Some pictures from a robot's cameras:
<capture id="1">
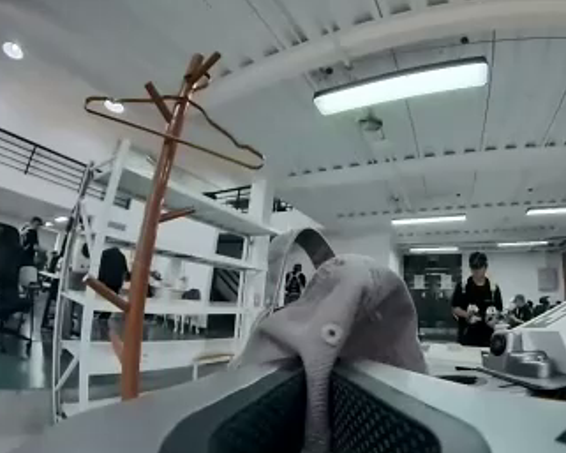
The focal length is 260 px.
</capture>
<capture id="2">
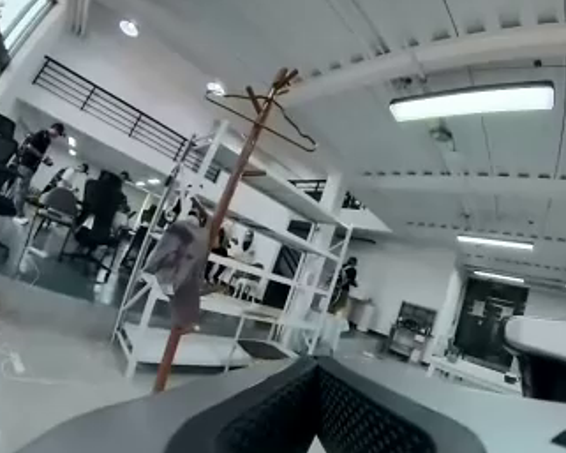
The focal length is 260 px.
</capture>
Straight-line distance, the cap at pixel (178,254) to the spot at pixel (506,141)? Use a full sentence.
The vector from the cap at pixel (178,254) to the spot at pixel (506,141) has a length of 298 centimeters.
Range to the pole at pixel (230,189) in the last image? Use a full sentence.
In camera coordinates, the pole at pixel (230,189) in the last image has a depth of 79 centimeters.
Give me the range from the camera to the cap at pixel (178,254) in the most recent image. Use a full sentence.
Relative to the camera, the cap at pixel (178,254) in the most recent image sits at a depth of 70 centimeters.
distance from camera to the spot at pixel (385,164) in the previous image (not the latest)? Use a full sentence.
The spot at pixel (385,164) in the previous image (not the latest) sits 327 centimeters from the camera.
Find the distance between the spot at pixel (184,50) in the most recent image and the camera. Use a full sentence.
The spot at pixel (184,50) in the most recent image sits 228 centimeters from the camera.
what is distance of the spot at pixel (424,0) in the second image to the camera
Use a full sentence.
The camera sees the spot at pixel (424,0) in the second image at a depth of 126 centimeters.
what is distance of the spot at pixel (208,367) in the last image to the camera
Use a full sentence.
From the lens, the spot at pixel (208,367) in the last image is about 224 centimeters away.
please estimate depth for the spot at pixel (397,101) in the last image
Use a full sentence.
The spot at pixel (397,101) in the last image appears at a camera distance of 184 centimeters.
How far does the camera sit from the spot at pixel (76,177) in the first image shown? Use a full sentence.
Relative to the camera, the spot at pixel (76,177) in the first image shown sits at a depth of 648 centimeters.
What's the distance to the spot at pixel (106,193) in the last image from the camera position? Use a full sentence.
Measured from the camera, the spot at pixel (106,193) in the last image is 274 centimeters away.
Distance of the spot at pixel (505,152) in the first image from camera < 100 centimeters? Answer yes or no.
no
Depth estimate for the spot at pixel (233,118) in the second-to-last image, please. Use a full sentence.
The scene depth at the spot at pixel (233,118) in the second-to-last image is 278 centimeters.
